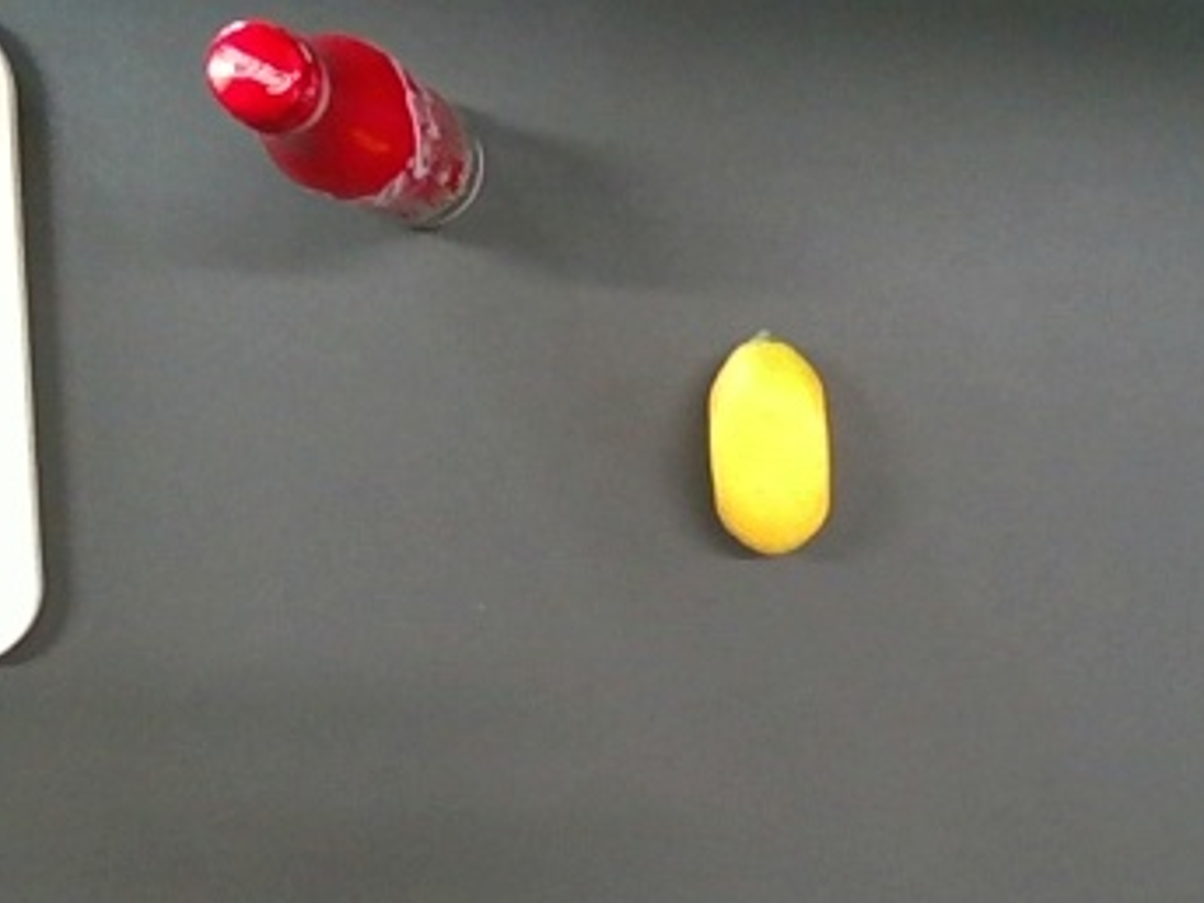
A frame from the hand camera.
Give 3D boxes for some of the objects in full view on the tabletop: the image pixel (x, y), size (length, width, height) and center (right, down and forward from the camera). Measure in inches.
red bottle: [334, 113], [1.9, 1.9, 6.8], [-2.8, -4.0, 18.6] in
yellow lemon: [768, 421], [3.2, 1.8, 1.8], [2.5, -0.1, 21.0] in

